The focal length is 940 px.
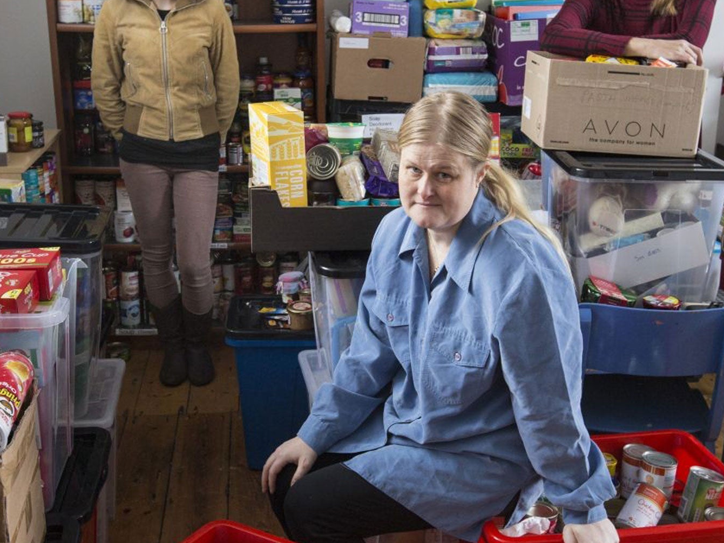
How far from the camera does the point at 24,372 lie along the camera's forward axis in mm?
1552

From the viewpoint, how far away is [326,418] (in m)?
1.92

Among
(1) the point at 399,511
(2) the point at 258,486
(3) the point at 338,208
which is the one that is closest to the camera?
(1) the point at 399,511

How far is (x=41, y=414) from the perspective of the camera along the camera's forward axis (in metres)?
1.79

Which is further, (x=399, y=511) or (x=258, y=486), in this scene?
(x=258, y=486)

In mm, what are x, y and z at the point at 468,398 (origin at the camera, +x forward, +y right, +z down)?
(1707, 194, 232)

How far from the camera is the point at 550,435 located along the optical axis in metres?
1.62

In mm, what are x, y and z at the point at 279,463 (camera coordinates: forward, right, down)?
(1910, -164, 385)

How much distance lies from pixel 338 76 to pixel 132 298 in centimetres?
120

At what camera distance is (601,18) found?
2615 mm

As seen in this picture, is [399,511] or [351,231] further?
[351,231]

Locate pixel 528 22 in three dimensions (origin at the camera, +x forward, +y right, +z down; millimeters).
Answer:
(3391, 611, -917)

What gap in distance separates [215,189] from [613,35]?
1528mm

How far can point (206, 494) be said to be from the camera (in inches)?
107

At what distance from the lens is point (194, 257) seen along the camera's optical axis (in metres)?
3.33

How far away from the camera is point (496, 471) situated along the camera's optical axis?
5.66ft

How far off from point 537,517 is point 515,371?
29cm

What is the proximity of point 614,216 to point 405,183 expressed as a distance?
64 centimetres

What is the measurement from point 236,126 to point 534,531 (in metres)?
2.43

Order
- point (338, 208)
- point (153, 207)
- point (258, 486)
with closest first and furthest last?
point (338, 208)
point (258, 486)
point (153, 207)

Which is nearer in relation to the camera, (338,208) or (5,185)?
(338,208)

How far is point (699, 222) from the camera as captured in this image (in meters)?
2.09

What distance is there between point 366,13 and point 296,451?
204cm
